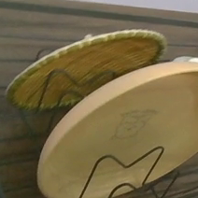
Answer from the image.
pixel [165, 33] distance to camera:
28.5 inches.
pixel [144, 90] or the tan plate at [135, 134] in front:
Pixel [144, 90].
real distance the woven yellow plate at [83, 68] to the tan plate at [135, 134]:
3.5 inches.
